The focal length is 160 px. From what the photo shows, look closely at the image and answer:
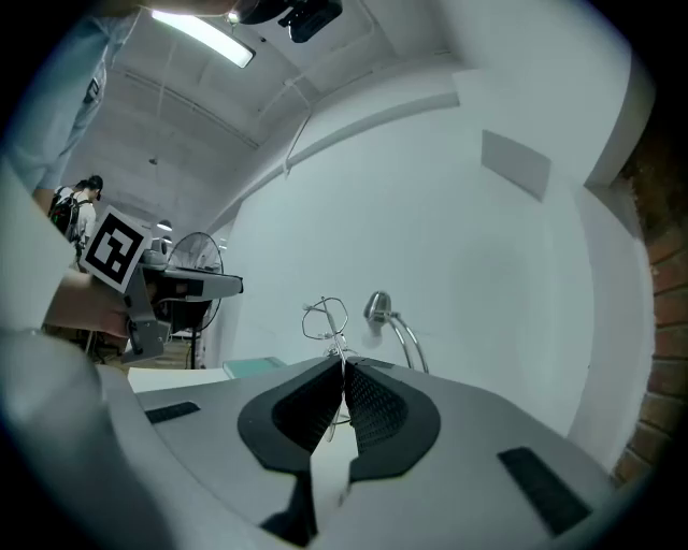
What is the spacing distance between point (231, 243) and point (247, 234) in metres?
0.460

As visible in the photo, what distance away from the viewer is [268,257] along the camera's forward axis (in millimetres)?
972

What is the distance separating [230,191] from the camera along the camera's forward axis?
2.311m

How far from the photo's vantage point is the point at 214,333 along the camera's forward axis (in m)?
1.316

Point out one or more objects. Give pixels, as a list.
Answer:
- glasses (325, 317)

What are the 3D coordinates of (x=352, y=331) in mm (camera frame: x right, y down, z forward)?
(27, 184, 524)

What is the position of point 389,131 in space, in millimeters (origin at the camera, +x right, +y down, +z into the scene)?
(240, -757, 669)

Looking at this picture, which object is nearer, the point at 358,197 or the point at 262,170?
the point at 358,197

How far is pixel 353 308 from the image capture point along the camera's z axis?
545 mm

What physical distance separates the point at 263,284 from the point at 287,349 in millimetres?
439

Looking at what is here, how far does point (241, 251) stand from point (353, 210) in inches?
45.33

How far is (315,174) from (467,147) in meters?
0.828

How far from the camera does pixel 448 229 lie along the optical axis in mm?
427

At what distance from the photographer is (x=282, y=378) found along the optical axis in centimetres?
7.3

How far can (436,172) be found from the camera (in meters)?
0.486

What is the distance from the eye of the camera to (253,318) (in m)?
0.907

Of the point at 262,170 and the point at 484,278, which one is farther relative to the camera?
the point at 262,170

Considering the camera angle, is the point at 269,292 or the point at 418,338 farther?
the point at 269,292
